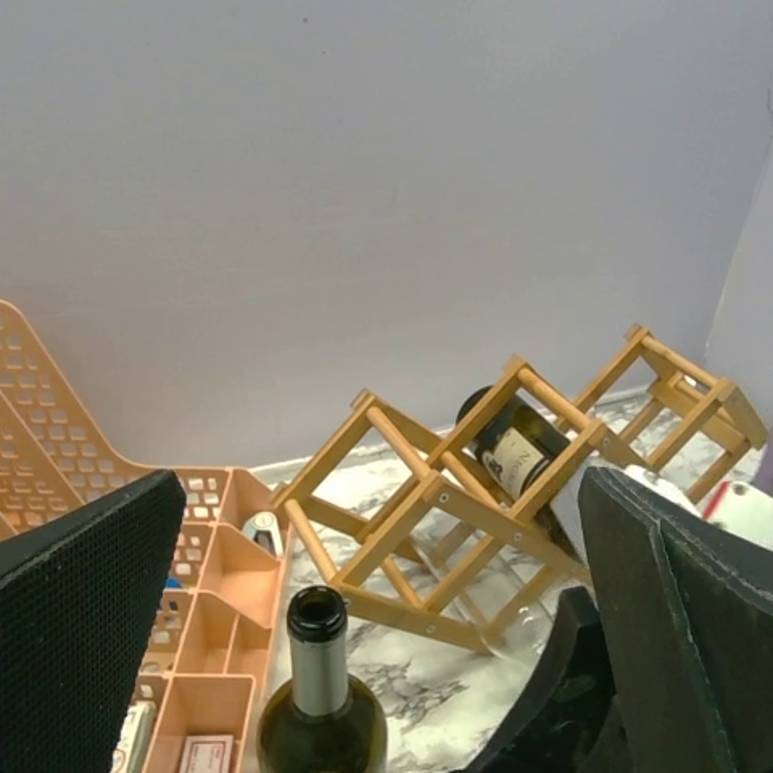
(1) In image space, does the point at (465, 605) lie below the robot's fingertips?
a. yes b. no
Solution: a
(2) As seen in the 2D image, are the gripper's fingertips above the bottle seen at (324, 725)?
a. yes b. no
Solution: a
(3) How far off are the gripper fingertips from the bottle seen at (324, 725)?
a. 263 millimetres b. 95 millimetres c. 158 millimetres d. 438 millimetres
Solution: a
